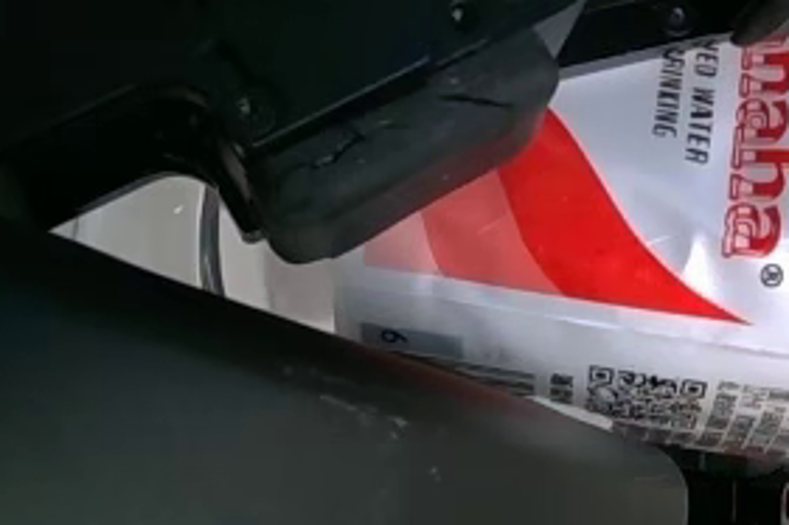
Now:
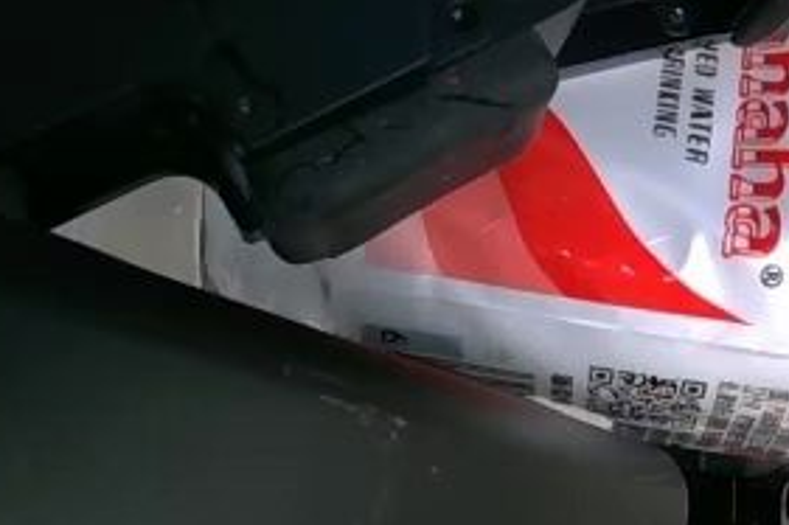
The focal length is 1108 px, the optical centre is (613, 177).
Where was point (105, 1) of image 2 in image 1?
on the gripper
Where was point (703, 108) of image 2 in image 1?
moved
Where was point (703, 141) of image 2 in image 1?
moved
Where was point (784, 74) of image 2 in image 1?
moved
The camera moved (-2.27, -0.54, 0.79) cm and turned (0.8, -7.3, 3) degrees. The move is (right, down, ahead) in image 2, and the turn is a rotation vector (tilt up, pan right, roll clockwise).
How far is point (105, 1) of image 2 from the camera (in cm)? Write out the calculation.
Match in image 1: it moves with the camera, so can't triangulate
Estimated depth ≈ 7.1 cm
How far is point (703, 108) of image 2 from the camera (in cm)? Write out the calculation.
Match in image 1: it moved, so can't triangulate
Estimated depth ≈ 10.4 cm
